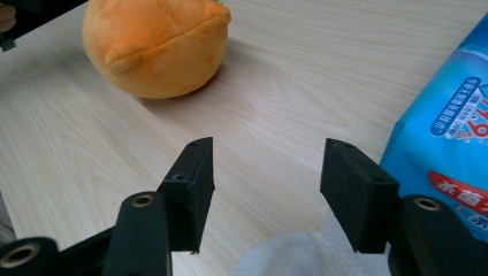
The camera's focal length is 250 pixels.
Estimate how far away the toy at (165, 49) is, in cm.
21.6
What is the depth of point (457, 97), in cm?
12.0
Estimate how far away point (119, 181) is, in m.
0.21
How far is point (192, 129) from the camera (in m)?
0.23
